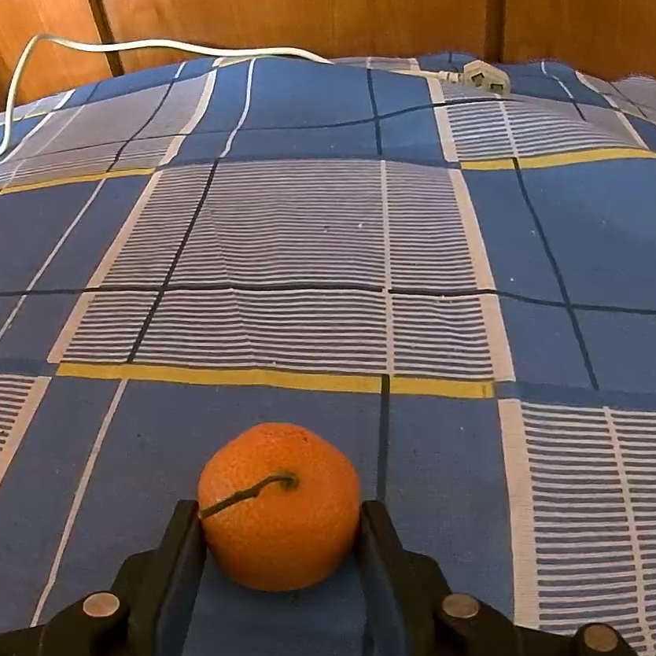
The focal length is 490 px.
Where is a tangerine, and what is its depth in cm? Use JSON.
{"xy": [279, 516], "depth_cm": 10.3}
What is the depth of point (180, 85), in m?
0.352
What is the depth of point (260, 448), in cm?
11.4
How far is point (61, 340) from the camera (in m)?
0.192
